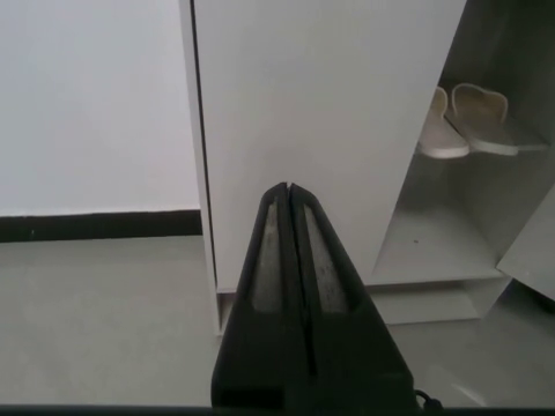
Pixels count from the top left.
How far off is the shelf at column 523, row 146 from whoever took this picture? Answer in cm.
53.9 centimeters.
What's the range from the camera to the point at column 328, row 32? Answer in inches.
Somewhere near 13.1 inches.
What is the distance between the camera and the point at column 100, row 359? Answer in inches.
Around 24.4 inches.
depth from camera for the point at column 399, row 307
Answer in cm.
Maybe 71.6 centimeters.
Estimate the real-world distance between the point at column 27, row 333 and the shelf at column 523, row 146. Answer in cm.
Estimated: 85.6 centimeters.
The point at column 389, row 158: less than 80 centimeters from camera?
Yes.
